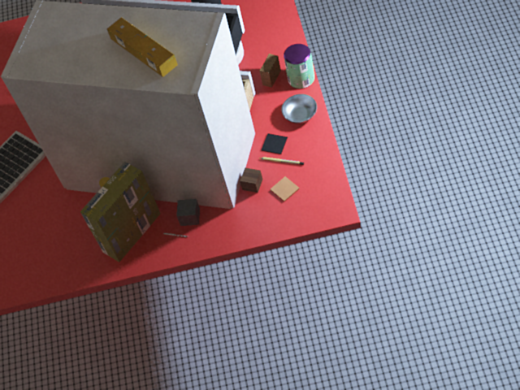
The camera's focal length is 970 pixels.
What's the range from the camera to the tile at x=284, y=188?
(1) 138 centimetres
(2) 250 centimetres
2
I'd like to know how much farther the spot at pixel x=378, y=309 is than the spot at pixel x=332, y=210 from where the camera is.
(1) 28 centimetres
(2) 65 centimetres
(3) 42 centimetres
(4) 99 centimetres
2
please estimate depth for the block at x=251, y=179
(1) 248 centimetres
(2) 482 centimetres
1
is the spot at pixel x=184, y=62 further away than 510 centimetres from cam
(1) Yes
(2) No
2
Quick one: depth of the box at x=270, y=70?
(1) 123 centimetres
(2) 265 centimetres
2
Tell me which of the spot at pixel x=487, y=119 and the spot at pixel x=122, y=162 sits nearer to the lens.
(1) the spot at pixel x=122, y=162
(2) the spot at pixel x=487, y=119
1
